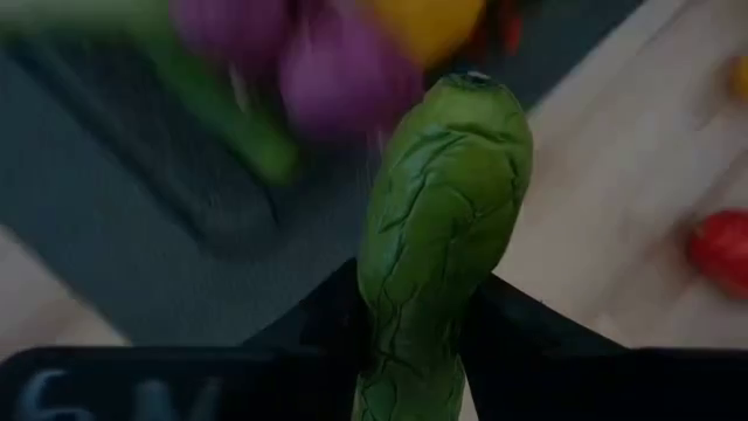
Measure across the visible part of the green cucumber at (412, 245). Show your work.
Physical size ≈ 2.7 cm
Edges: (365, 231), (492, 269)
Apparent size = √((492 - 365)² + (269 - 231)²) = 133 px
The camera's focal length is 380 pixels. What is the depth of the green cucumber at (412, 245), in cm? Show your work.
Distance from the camera = focal length · physical size / apparent size = 380 · 2.7 / 133 = 7.7 cm
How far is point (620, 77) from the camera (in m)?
0.314
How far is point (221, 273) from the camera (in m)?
0.259
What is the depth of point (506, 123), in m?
0.066
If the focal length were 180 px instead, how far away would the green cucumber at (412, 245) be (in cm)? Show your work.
Distance from the camera = focal length · physical size / apparent size = 180 · 2.7 / 133 = 3.7 cm
